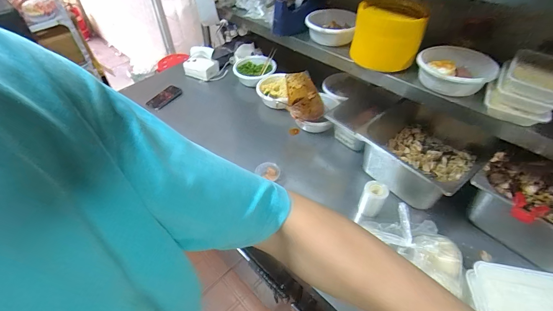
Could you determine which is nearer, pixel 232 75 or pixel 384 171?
pixel 384 171

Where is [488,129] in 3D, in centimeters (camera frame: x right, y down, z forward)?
(49.6, -6.2, 69.6)

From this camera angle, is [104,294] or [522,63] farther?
[522,63]

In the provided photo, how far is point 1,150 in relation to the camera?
0.14 m

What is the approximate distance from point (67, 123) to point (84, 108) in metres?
0.02

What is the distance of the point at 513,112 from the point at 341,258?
0.60 meters

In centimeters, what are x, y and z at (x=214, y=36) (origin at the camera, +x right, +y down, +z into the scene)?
(-31.9, -60.8, 147.1)

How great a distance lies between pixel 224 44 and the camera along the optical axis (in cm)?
146.6

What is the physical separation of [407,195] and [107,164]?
0.75 m

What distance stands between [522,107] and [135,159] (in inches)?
28.95

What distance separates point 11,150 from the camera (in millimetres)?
144

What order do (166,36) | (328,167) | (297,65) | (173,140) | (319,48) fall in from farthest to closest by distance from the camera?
(166,36) > (297,65) > (328,167) > (319,48) > (173,140)

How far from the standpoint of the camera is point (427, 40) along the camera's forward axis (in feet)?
2.87

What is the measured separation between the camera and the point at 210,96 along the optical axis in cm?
135.0

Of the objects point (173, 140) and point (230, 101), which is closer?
point (173, 140)

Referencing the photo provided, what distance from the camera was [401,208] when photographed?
1.990 feet

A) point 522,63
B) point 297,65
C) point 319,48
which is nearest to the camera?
point 522,63

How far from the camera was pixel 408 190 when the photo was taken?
76.1 centimetres

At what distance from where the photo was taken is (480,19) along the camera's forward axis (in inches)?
27.21

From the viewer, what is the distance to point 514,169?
29.03 inches

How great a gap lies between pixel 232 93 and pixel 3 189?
45.52 inches

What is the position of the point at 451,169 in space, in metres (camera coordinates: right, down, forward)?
(0.498, 0.040, 0.842)

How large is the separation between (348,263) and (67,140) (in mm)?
231
